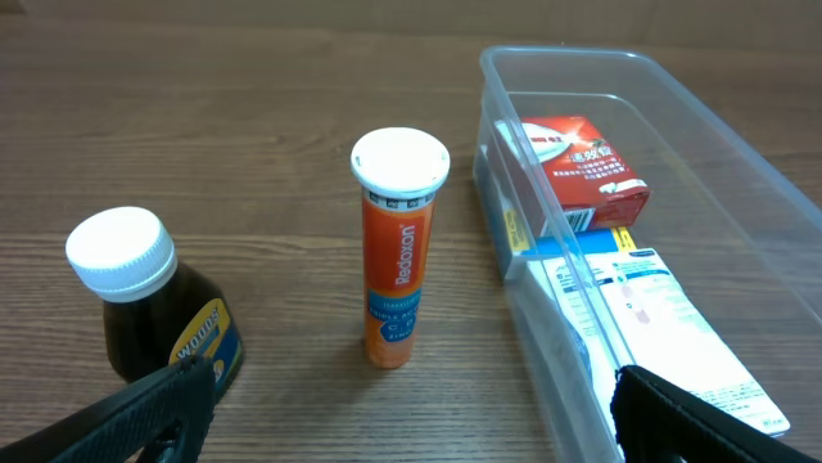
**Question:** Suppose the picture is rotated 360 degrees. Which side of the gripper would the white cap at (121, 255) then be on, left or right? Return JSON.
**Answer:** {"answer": "left"}

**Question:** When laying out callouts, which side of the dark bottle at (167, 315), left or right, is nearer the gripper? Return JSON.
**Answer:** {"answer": "right"}

